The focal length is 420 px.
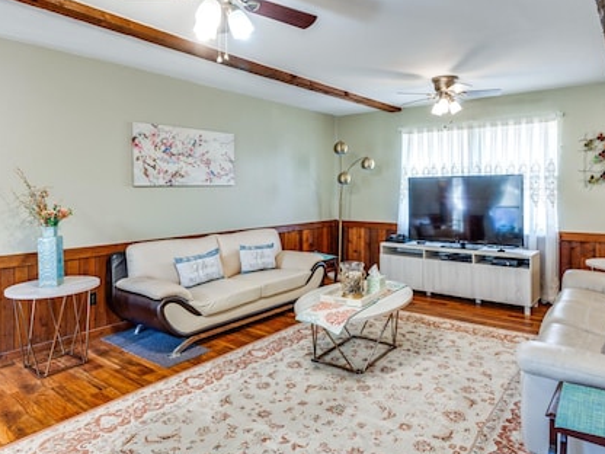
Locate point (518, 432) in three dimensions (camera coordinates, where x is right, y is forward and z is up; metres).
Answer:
(1.19, 2.31, -1.12)

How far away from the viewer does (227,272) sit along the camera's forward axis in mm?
4589

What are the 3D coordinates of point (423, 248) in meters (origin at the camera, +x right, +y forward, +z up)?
(1.54, 5.25, -0.25)

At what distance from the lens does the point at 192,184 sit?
465 cm

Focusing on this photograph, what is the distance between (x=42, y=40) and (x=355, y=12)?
246cm

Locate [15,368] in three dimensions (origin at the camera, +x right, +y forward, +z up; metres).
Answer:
(-2.12, 3.39, -1.04)

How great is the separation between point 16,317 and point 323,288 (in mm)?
2448

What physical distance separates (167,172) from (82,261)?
1.15m

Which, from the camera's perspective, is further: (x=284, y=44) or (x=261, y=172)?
(x=261, y=172)

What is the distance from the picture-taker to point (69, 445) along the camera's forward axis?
2.39 m

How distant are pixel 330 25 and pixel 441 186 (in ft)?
9.63

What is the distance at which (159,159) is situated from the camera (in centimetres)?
434

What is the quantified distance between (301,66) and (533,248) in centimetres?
340

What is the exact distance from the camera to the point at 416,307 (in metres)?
4.77

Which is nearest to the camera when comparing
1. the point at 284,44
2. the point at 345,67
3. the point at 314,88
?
the point at 284,44

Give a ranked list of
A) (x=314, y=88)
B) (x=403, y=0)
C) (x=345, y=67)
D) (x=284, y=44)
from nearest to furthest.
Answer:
(x=403, y=0)
(x=284, y=44)
(x=345, y=67)
(x=314, y=88)

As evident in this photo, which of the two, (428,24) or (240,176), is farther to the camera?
(240,176)

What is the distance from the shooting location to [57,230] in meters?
3.48

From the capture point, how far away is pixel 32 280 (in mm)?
3615

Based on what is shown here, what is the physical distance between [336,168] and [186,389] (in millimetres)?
4354

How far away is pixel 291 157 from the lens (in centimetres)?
588

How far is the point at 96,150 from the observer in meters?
3.92
